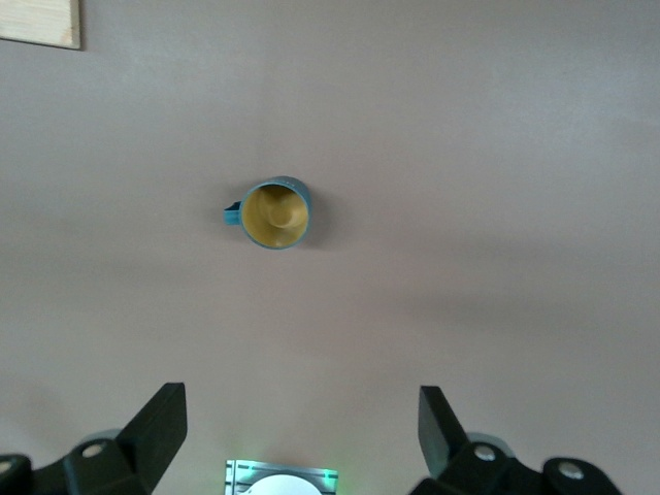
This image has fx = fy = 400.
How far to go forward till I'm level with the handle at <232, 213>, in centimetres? 32.8 centimetres ahead.
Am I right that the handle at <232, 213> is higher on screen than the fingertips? Yes.
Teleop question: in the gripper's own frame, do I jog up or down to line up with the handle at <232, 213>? You'd move up.
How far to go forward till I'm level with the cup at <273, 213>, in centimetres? 40.8 centimetres ahead.
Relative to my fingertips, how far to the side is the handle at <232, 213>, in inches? I'd say 4.2 inches to the left.
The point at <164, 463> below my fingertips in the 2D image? Yes.
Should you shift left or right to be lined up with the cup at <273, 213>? From what I can see, left.
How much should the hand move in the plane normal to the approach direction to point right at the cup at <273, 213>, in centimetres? Shift 6.8 centimetres to the left and 6.2 centimetres up.
